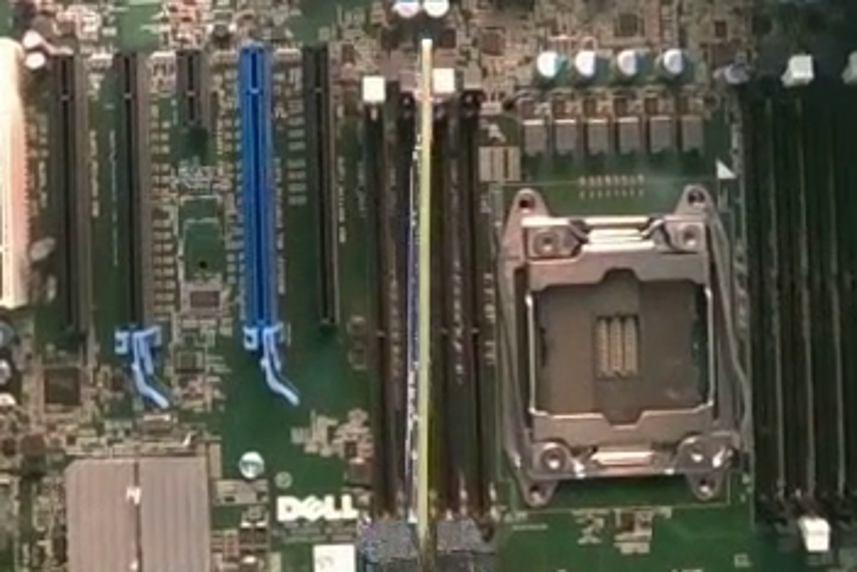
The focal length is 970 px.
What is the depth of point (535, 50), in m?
0.321
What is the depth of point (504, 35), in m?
0.321
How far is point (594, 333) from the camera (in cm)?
31.5
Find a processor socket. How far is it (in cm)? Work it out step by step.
Location: (618, 385)
Edges: (620, 219), (623, 476)
Size in the image = √((623 − 620)² + (476 − 219)²) = 257 px
Actual size ≈ 8.3 cm
Distance from the camera = focal length × actual size ÷ size in the image = 970 × 8.3 ÷ 257 = 31.3 cm
